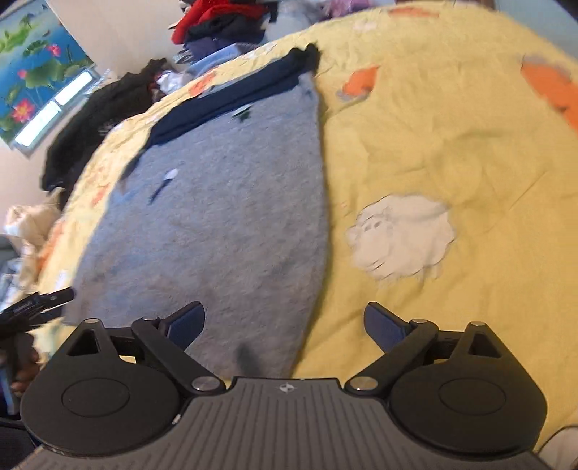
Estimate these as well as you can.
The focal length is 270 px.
sensor-to-surface at (165, 210) distance: 31.0 centimetres
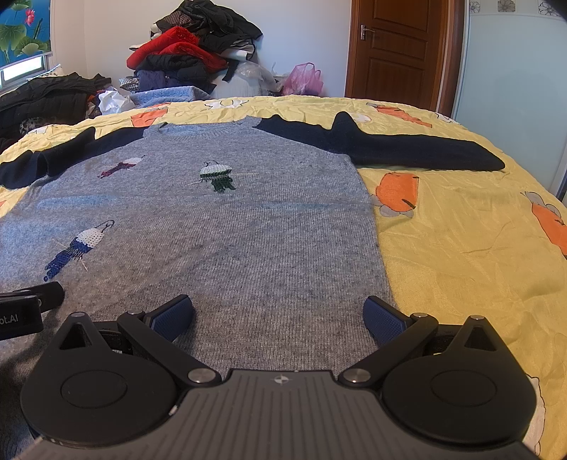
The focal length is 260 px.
sensor-to-surface at (138, 143) distance: 36.0 centimetres
